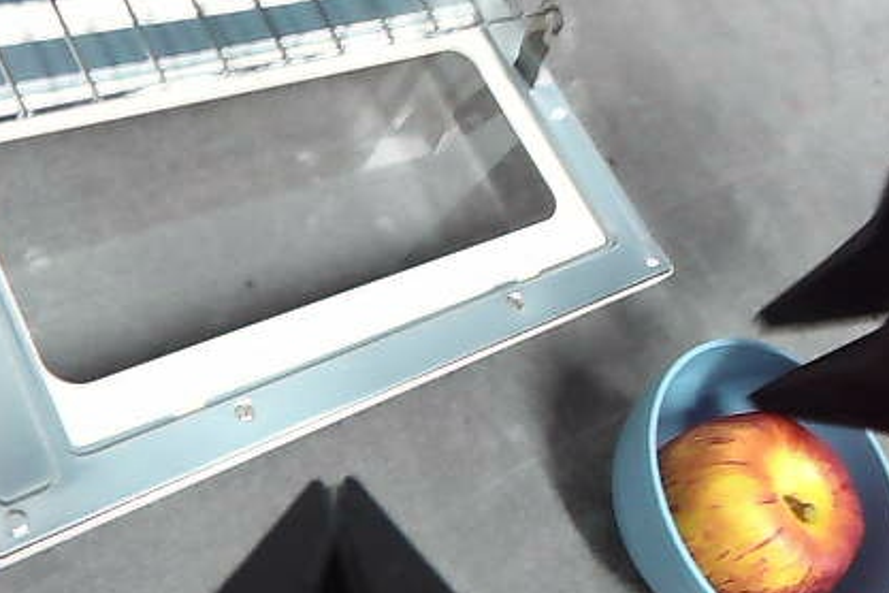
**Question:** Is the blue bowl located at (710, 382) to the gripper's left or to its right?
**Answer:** Right, judging by the image.

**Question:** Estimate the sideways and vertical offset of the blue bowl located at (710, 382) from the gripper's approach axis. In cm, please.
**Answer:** Move the gripper 15.6 cm to the right and 11.5 cm down.

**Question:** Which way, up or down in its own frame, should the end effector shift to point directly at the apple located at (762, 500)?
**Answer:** In gripper coordinates, pointing straight at the apple located at (762, 500) requires the gripper to move down.

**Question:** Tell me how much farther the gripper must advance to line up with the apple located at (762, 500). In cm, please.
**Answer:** The apple located at (762, 500) is 19.0 cm ahead.

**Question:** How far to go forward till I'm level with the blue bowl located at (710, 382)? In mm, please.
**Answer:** Roughly 260 mm.

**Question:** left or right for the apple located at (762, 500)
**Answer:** Hmm, right.

